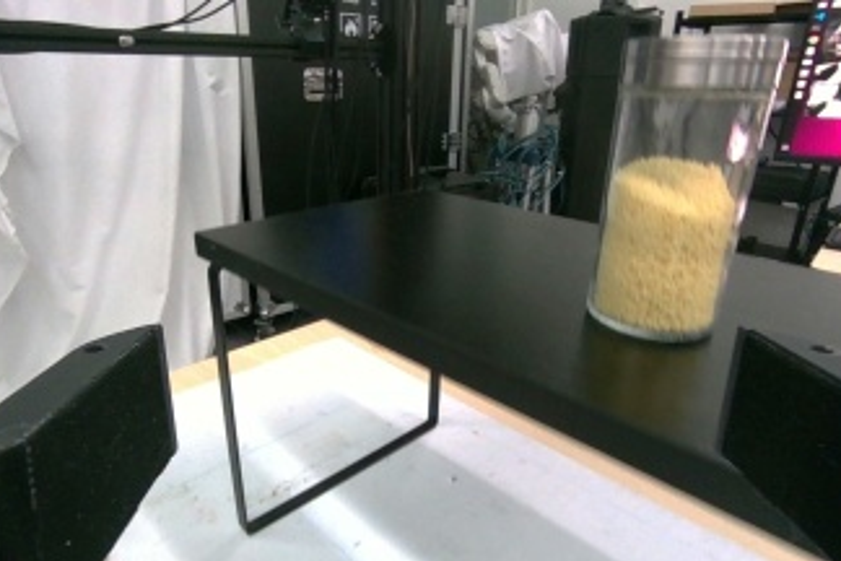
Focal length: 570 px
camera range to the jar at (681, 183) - 18 centimetres
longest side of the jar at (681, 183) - 10 centimetres
